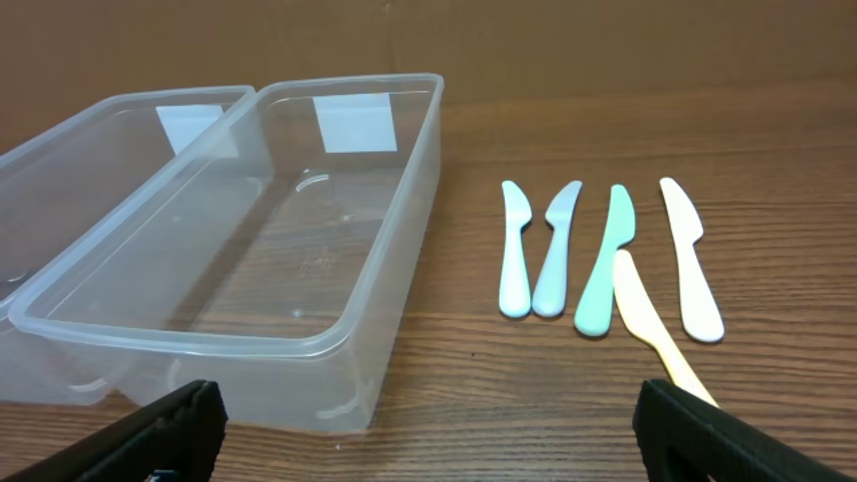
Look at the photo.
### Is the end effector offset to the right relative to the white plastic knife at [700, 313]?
no

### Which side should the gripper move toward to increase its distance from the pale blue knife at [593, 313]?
left

